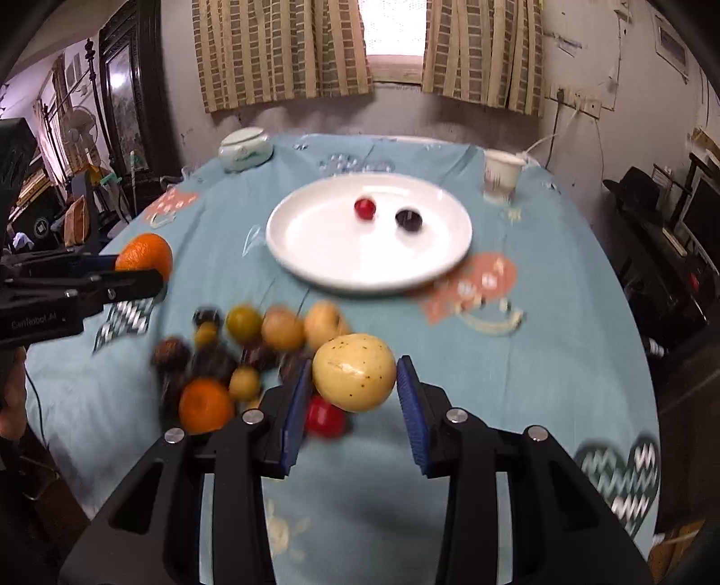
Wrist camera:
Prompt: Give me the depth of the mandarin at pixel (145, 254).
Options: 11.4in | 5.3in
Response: 5.3in

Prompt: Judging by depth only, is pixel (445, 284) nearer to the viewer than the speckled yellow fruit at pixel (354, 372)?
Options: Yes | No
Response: No

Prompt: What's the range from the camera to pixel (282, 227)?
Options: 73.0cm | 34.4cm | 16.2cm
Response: 34.4cm

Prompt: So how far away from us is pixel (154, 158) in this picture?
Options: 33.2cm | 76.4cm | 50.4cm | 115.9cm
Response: 115.9cm

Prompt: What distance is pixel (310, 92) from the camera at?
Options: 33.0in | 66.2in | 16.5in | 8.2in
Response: 33.0in

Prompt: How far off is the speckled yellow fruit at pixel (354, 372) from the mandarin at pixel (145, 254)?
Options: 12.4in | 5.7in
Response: 5.7in

